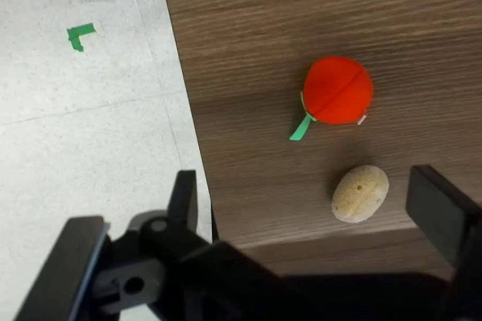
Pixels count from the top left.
**Is a red toy visible?**
yes

**Could you tell me whether the tan toy seen at (359, 194) would fit into a gap 3 cm wide?**
no

